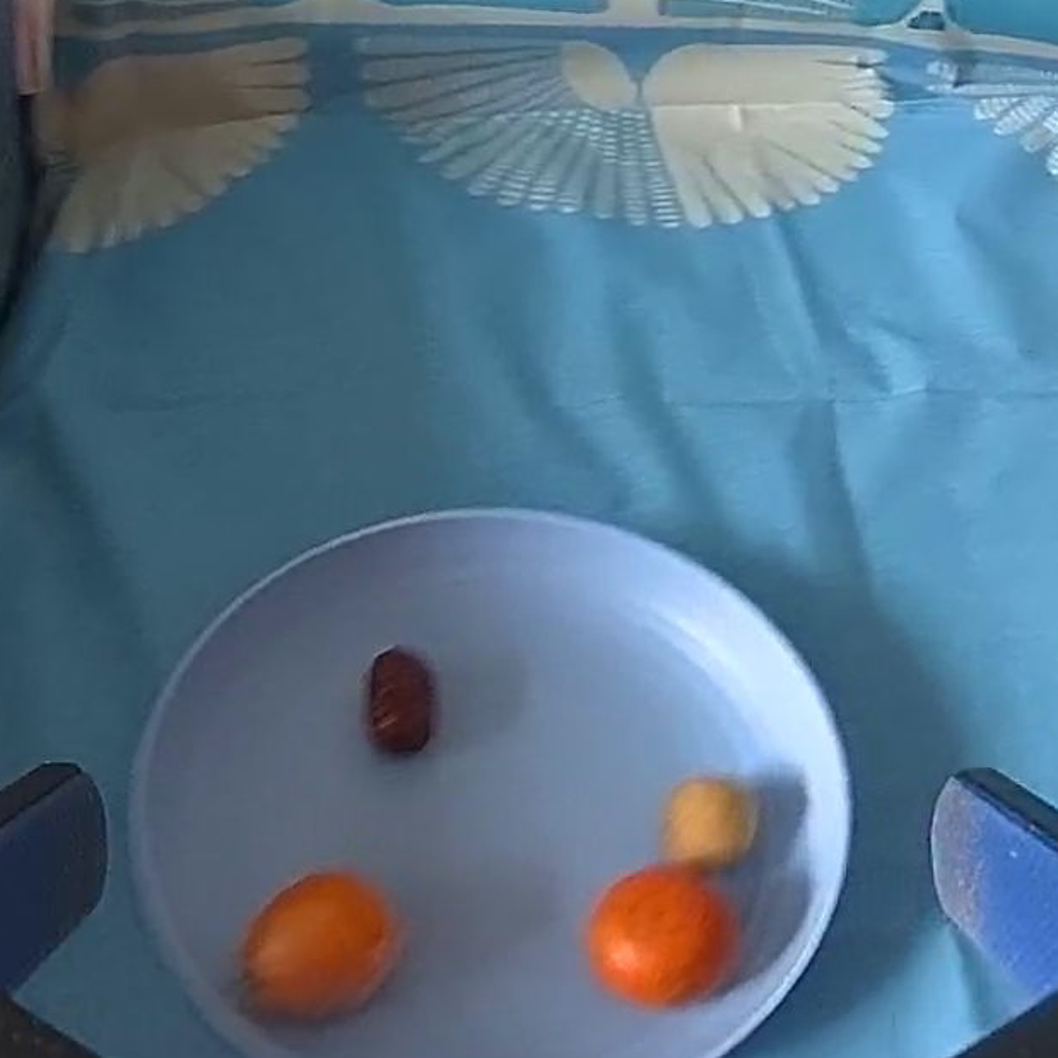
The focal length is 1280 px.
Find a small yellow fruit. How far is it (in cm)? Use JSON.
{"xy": [710, 824], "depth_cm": 33.8}
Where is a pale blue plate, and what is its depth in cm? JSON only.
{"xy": [595, 670], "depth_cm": 39.2}
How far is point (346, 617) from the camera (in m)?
0.395
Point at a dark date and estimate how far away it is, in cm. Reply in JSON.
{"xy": [395, 693], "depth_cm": 37.2}
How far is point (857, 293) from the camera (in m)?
0.529
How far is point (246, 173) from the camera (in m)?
0.594
